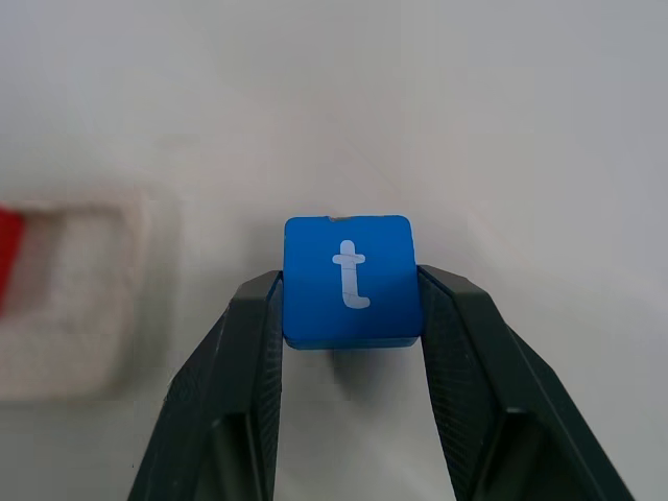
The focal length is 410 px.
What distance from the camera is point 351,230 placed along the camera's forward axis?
103 millimetres

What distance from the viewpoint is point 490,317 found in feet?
0.231

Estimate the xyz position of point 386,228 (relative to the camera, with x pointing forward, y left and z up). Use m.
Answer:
(0.103, -0.015, 0.006)

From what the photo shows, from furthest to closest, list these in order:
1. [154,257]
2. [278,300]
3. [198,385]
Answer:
[154,257] → [278,300] → [198,385]

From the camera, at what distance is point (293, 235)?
0.103 metres

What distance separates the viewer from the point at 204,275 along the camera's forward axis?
121mm

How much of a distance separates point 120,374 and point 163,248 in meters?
0.037

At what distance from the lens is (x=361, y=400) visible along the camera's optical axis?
0.102 metres

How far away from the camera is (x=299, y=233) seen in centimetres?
10.4

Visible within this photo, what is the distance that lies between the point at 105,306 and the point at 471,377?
0.321ft

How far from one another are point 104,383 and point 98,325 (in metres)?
0.016

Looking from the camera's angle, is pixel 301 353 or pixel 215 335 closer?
pixel 215 335

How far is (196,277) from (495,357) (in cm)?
8.7

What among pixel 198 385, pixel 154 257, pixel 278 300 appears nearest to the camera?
pixel 198 385

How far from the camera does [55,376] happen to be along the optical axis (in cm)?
10.7

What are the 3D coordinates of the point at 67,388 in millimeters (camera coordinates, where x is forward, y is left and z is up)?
(106, 68, -36)

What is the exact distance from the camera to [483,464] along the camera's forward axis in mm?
63

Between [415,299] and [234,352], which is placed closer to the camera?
[234,352]

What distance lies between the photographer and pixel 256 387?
6.1 centimetres

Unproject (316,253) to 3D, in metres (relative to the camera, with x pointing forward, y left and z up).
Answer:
(0.101, 0.003, -0.001)

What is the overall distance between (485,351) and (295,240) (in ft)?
0.176

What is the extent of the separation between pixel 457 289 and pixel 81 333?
0.322 feet

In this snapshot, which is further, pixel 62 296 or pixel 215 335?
pixel 62 296
